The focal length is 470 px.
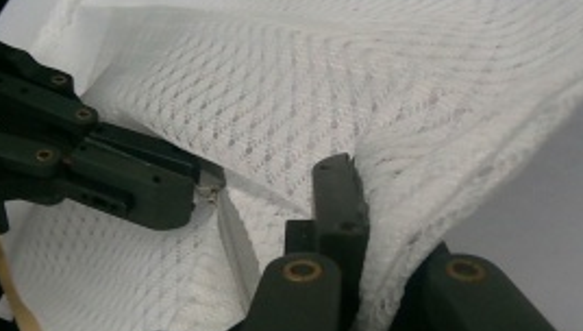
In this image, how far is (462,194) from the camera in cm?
8.3

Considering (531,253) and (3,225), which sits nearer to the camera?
(531,253)

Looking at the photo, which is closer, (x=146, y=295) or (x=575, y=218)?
(x=575, y=218)

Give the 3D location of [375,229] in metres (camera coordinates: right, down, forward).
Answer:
(0.015, 0.011, 0.083)

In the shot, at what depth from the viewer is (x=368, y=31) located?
16.3cm

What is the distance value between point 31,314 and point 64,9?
0.776 ft

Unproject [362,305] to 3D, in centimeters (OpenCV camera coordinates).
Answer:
(1.2, 2.4, 8.0)

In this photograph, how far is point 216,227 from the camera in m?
0.18

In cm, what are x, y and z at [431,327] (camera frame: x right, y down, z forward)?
(2.1, 2.4, 7.0)

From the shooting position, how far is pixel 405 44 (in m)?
0.15

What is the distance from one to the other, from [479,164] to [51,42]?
0.36 m

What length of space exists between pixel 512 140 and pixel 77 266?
0.668 ft

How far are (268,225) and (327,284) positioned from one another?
0.08m

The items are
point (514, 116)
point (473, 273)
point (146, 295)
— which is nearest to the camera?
point (473, 273)

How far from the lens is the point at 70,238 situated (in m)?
0.23

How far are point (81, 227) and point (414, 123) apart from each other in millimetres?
180

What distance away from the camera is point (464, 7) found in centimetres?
14.9

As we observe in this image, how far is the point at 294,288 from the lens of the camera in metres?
0.07

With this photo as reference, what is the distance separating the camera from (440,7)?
15.7 cm

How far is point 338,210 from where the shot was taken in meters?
0.09

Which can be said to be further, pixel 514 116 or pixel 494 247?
pixel 494 247

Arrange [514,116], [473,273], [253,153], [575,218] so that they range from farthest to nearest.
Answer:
[253,153], [575,218], [514,116], [473,273]
